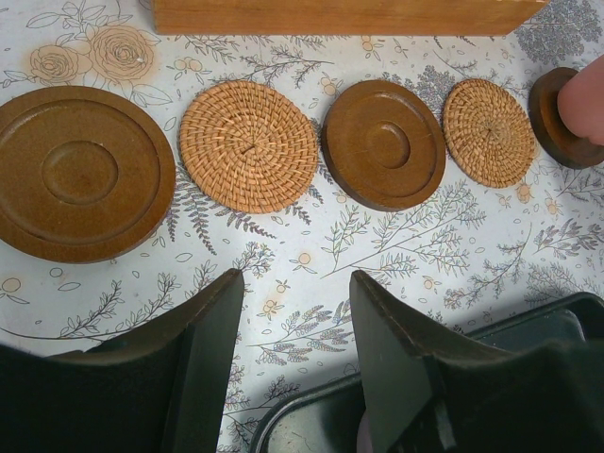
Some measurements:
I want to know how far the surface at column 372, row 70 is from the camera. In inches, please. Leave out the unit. 12.3
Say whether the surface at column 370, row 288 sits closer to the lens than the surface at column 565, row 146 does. yes
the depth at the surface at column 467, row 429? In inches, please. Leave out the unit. 2.1
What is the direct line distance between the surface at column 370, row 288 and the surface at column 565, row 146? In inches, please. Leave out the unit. 14.0
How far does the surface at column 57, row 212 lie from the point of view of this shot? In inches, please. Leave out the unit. 8.2
